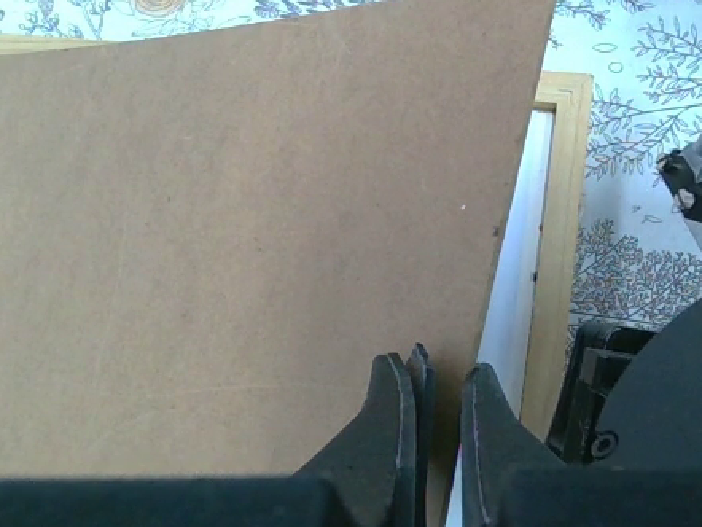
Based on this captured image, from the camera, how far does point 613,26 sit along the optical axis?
0.312 m

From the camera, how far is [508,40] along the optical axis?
0.490ft

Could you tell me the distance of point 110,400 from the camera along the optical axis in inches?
7.80

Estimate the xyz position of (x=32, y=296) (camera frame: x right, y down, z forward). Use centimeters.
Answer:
(-9.8, 1.1, 23.1)

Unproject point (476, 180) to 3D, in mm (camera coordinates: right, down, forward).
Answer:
(27, -18, 145)

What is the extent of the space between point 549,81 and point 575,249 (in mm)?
81

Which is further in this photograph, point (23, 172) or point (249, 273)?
point (23, 172)

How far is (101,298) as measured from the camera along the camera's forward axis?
0.212 metres

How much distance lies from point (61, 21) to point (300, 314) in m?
0.299

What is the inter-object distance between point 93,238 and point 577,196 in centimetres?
19.7

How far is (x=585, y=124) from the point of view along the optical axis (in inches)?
12.02

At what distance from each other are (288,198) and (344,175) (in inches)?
0.70

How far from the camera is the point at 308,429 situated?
6.22 inches

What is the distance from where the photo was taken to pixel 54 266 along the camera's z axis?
23.0 centimetres

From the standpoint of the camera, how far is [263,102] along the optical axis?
0.639ft

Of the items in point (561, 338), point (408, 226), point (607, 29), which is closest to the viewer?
point (408, 226)

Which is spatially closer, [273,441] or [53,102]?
[273,441]

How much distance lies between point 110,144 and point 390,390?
15.7cm

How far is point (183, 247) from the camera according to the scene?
198 millimetres

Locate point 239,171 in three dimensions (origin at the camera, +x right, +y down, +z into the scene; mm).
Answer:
(-29, -25, 193)

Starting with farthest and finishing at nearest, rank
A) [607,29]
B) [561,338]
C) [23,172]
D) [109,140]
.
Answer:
1. [607,29]
2. [561,338]
3. [23,172]
4. [109,140]

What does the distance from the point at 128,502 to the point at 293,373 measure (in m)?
0.130

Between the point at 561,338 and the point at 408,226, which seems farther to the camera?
the point at 561,338
